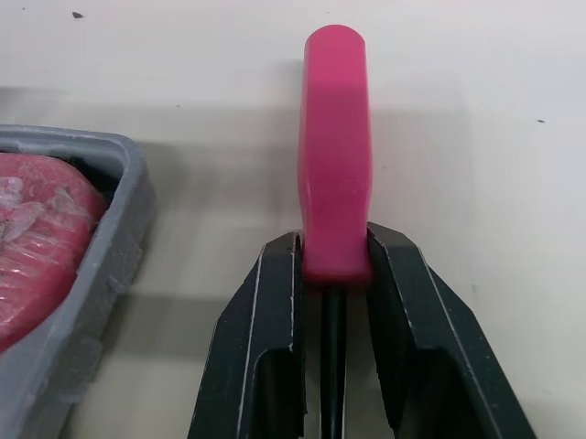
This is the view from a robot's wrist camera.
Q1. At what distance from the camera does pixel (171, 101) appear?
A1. 13.8 cm

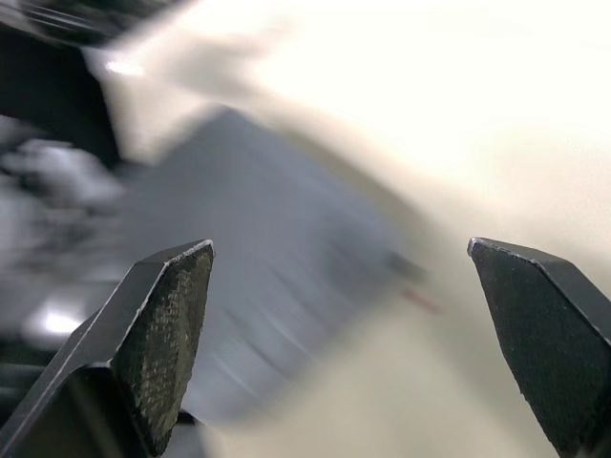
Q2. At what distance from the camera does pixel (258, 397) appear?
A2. 17.4 cm

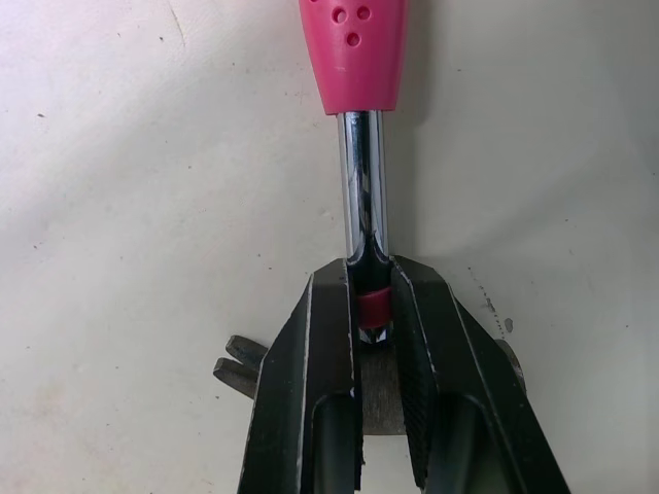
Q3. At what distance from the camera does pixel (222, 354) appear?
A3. 10.7 cm

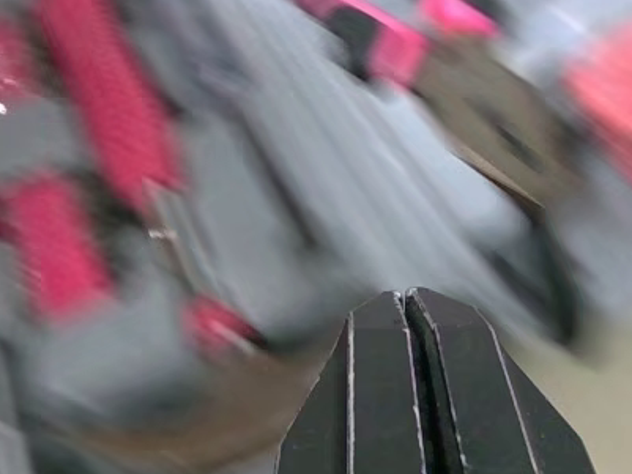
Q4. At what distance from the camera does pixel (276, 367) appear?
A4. 13.2 cm

